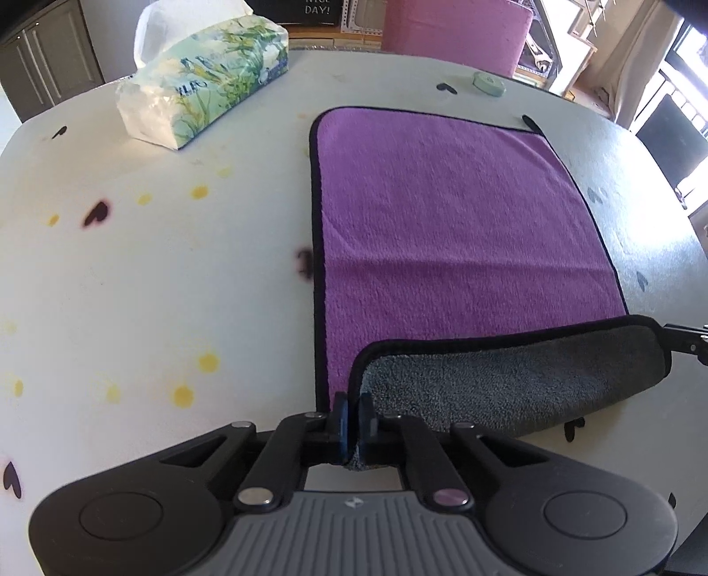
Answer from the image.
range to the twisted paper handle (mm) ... no twisted paper handle in this image
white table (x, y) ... 155,288
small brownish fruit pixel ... small brownish fruit not found
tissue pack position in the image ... 208,75
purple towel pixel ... 460,222
